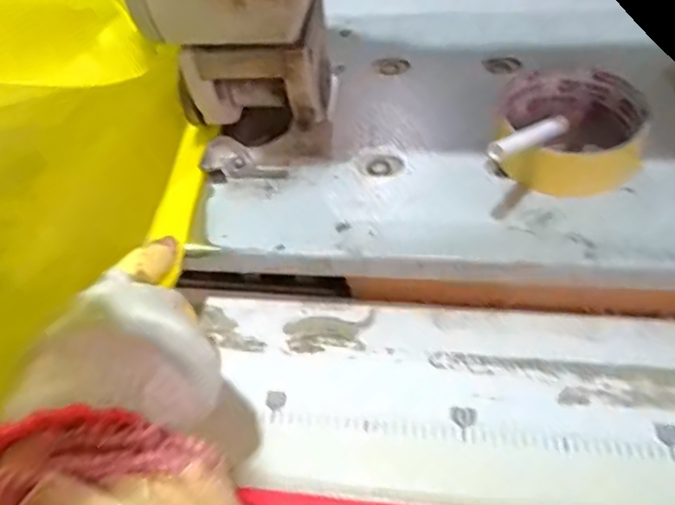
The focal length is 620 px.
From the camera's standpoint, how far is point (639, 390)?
32.8cm

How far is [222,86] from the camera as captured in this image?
0.37m

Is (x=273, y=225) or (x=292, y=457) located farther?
(x=273, y=225)

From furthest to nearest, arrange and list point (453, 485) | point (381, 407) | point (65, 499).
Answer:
point (381, 407) > point (453, 485) > point (65, 499)

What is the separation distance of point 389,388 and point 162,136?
211 millimetres

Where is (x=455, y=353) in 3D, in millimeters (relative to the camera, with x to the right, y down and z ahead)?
(66, 57, 349)

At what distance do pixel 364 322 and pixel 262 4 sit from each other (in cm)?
18.2

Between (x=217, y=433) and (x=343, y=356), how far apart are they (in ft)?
0.26

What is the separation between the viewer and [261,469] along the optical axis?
1.033 ft

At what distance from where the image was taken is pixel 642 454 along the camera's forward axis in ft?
1.00

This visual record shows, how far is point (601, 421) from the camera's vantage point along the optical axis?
31.8 centimetres

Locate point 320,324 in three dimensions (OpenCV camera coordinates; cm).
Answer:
(-1.0, 4.3, 36.6)

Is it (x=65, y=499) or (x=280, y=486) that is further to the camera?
(x=280, y=486)

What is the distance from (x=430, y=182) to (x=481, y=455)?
0.15m

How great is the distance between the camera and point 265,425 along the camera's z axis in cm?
33.1

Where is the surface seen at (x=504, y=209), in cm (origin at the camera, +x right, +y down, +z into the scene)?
(9.2, -2.4, 34.3)

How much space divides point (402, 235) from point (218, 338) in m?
0.12

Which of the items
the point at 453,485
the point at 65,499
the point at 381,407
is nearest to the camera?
the point at 65,499

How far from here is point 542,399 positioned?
32.8 cm

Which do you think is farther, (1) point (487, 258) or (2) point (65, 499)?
(1) point (487, 258)

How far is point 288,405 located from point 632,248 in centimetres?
19.7

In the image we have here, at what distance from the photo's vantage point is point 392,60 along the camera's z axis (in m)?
0.44

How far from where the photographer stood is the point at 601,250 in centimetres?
31.9
